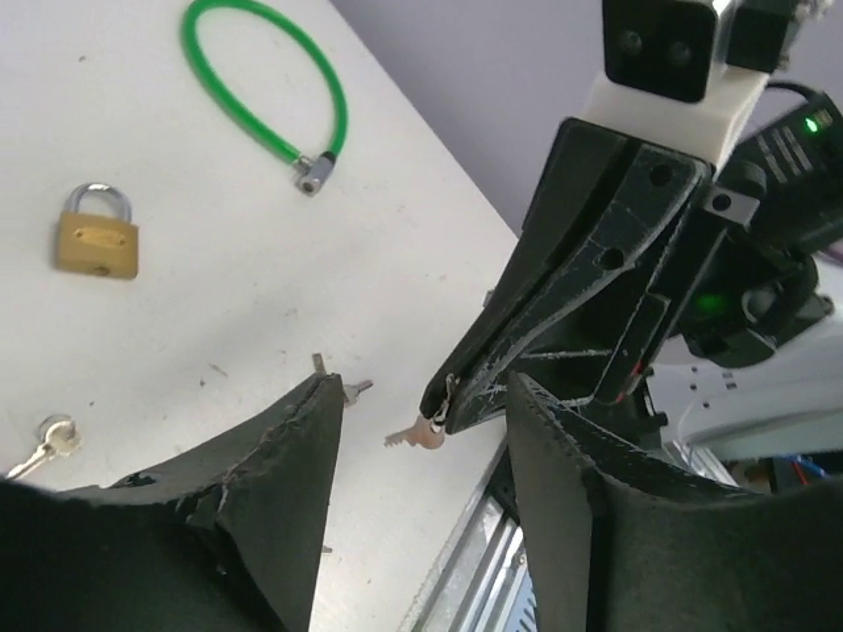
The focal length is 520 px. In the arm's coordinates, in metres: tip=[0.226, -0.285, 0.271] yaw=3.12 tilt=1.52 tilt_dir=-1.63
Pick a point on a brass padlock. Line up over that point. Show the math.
Brass padlock: pixel (98, 244)
Going straight down, the gripper lands at: (165, 539)
Offset right in the picture ≈ -0.102 m
Offset up in the picture ≈ 0.169 m
Picture right, in the arm's axes = (cos(yaw), sin(yaw)) = (cos(3.12), sin(3.12)) = (-1.000, 0.022)
Picture up, in the arm's axes = (-sin(yaw), cos(yaw)) = (-0.022, -1.000)
Move = offset right × picture right + offset up × picture up = -0.102 × (-1.000, 0.022) + 0.169 × (-0.022, -1.000) = (0.098, -0.171) m
Goal = tip + move = (0.226, -0.285) + (0.098, -0.171) = (0.324, -0.456) m
Distance to move = √(0.098² + (-0.171)²) = 0.197 m
Lined up before moving (within 0.02 m)? 0.197 ≥ 0.02, so no
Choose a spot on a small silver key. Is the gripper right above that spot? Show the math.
Small silver key: pixel (361, 387)
Going straight down, the gripper lands at: (165, 539)
Offset right in the picture ≈ 0.122 m
Offset up in the picture ≈ 0.144 m
Picture right, in the arm's axes = (cos(yaw), sin(yaw)) = (cos(3.12), sin(3.12)) = (-1.000, 0.022)
Picture up, in the arm's axes = (-sin(yaw), cos(yaw)) = (-0.022, -1.000)
Move = offset right × picture right + offset up × picture up = 0.122 × (-1.000, 0.022) + 0.144 × (-0.022, -1.000) = (-0.125, -0.141) m
Goal = tip + move = (0.226, -0.285) + (-0.125, -0.141) = (0.101, -0.426) m
Distance to move = √((-0.125)² + (-0.141)²) = 0.188 m
Lined up (within 0.02 m)? 0.188 ≥ 0.02, so no
